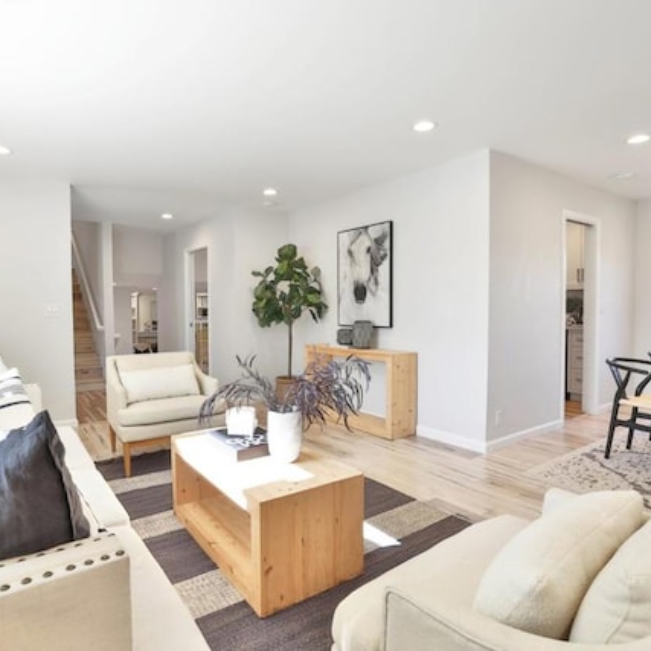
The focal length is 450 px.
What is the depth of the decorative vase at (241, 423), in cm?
241.0
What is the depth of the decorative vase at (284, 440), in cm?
210.7
